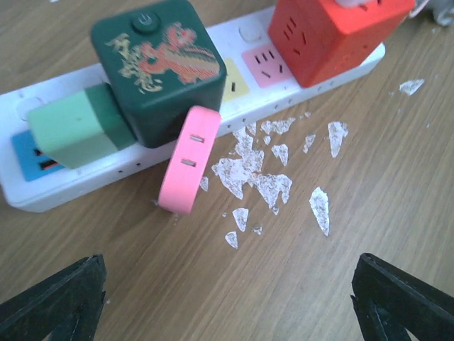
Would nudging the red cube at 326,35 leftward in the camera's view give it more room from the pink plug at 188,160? no
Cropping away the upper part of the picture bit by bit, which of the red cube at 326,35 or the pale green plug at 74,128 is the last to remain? the pale green plug
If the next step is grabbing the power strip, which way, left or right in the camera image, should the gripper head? left
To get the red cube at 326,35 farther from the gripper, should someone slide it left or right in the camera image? right
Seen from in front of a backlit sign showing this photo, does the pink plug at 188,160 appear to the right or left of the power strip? right
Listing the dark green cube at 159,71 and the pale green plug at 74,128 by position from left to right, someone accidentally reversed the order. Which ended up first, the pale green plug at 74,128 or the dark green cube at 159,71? the dark green cube
